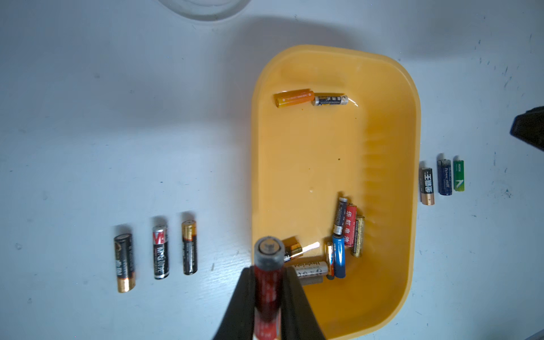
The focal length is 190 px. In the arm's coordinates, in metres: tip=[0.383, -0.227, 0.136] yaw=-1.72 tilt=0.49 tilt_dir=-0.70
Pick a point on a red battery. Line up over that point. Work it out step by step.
Red battery: at (267, 290)
Where the gripper would land: (269, 274)
Gap right in the image ≈ -0.004 m
Gap up in the image ≈ 0.002 m
Image right, in the arm's axes = (cos(yaw), sin(yaw)) = (cos(-1.72), sin(-1.72)) = (-0.149, -0.989)
Image up, in the arm's axes = (-sin(yaw), cos(yaw)) = (0.989, -0.149)
Move = gap right × image right + gap up × image up = -0.004 × (-0.149, -0.989) + 0.002 × (0.989, -0.149) = (0.003, 0.004) m
Goal = tip + move = (0.383, -0.227) + (0.003, 0.004) = (0.386, -0.223) m
Distance to move = √(0.003² + 0.004²) = 0.005 m
Lined up before the move (within 0.02 m)? 0.005 < 0.02, so yes
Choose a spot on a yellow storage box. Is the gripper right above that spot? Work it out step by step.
Yellow storage box: at (309, 152)
Where the gripper would land: (269, 274)
Gap right in the image ≈ 0.081 m
Gap up in the image ≈ 0.059 m
Image right, in the arm's axes = (cos(yaw), sin(yaw)) = (cos(-1.72), sin(-1.72)) = (-0.149, -0.989)
Image up, in the arm's axes = (-sin(yaw), cos(yaw)) = (0.989, -0.149)
Move = gap right × image right + gap up × image up = 0.081 × (-0.149, -0.989) + 0.059 × (0.989, -0.149) = (0.046, -0.089) m
Goal = tip + move = (0.383, -0.227) + (0.046, -0.089) = (0.429, -0.316) m
Distance to move = √(0.046² + (-0.089)²) = 0.100 m
Lined up (within 0.02 m)? 0.100 ≥ 0.02, so no
